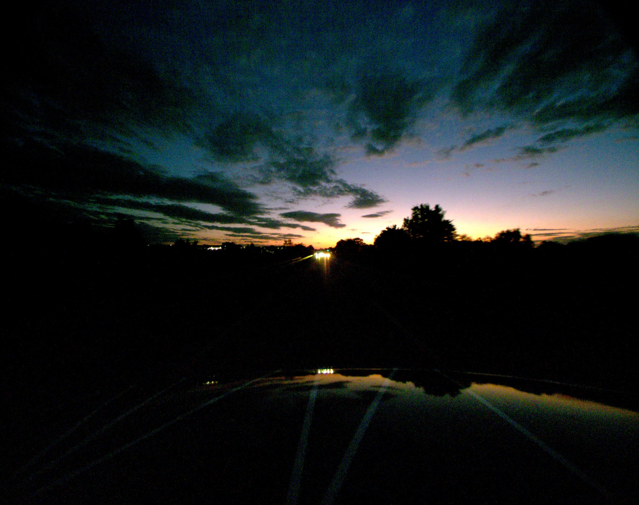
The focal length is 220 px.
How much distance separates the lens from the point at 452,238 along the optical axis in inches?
1523

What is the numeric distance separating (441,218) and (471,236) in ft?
27.8

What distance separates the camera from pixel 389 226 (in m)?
68.3

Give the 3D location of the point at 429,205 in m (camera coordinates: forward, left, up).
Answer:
(44.67, -21.61, 9.92)

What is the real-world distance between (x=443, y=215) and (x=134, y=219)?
6048 centimetres

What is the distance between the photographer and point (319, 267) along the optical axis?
962 inches

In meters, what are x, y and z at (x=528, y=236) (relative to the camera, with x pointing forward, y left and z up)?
(76.59, -70.80, 6.35)

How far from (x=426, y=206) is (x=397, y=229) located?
61.5 feet

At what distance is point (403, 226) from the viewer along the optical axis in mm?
51938

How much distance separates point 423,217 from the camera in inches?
1794

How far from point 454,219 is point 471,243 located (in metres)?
11.7

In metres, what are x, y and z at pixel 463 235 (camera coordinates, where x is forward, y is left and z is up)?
(33.64, -21.44, 2.97)

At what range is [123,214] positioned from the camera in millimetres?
45892

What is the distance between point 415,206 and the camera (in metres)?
45.2

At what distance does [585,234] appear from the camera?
3614cm

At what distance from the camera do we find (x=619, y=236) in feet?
84.1

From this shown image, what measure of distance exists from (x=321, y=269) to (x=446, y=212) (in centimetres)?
3141
